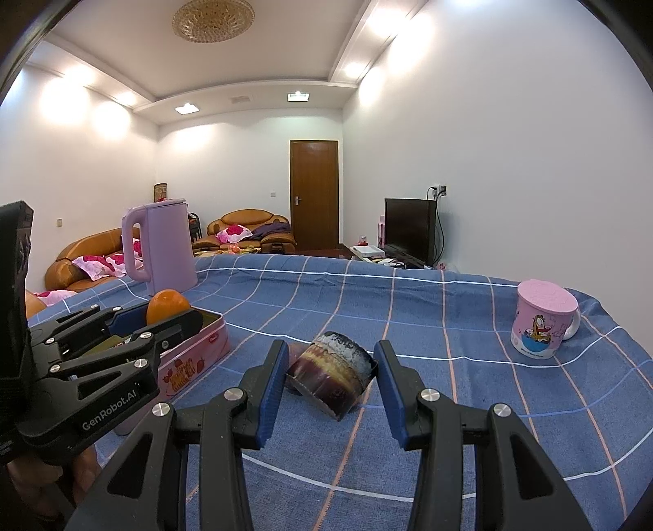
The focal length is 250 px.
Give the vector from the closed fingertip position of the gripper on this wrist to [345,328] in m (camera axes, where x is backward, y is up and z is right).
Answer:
(-0.234, -0.032, 0.022)

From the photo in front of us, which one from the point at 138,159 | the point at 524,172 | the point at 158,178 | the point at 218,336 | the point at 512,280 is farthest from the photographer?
the point at 158,178

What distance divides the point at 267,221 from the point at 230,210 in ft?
2.63

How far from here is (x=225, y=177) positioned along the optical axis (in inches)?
153.86

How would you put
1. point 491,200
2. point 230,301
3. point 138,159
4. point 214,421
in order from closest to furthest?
1. point 214,421
2. point 230,301
3. point 491,200
4. point 138,159

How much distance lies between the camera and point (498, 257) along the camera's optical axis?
109.6 centimetres

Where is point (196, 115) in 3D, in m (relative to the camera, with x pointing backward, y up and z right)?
(-3.405, 3.068, -2.466)

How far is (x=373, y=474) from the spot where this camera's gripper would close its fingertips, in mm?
110

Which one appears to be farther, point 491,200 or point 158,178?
point 158,178

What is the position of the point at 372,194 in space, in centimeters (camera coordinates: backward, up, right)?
(-292.7, 106.1, 52.6)

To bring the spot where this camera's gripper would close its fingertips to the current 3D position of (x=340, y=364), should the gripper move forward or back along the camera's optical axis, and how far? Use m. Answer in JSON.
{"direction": "back", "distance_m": 0.029}

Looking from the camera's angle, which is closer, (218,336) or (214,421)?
(214,421)

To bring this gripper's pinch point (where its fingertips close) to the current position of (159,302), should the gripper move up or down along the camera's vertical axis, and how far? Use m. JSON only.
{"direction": "up", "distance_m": 0.022}

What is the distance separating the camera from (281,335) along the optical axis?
34.2 cm

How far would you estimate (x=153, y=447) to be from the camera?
45 millimetres

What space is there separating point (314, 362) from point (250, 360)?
0.21 metres

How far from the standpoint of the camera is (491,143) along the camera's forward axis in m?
0.98

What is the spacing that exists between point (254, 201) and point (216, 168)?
964 mm

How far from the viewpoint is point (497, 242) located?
1.09m

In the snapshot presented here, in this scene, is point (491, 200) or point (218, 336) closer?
point (218, 336)

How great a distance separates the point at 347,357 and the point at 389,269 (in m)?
0.36

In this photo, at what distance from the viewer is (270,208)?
4236 millimetres

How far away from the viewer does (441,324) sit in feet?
1.19

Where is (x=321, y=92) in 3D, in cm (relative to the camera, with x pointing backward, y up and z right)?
(-321.6, 303.5, -12.6)

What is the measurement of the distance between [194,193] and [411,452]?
478.9 centimetres

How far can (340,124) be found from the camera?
4017mm

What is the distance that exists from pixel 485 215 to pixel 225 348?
139.6cm
